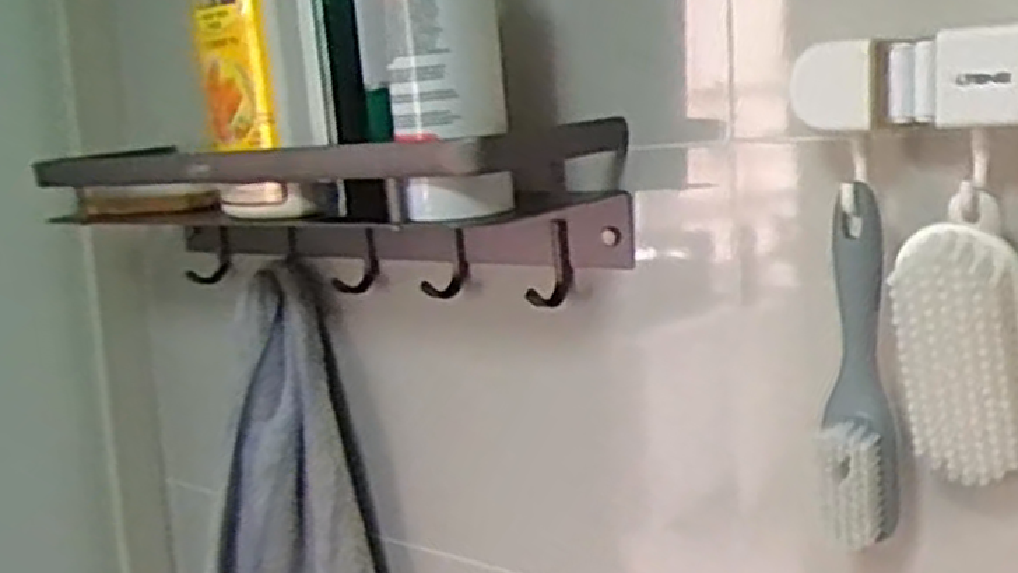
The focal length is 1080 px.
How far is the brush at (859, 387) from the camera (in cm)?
55.0
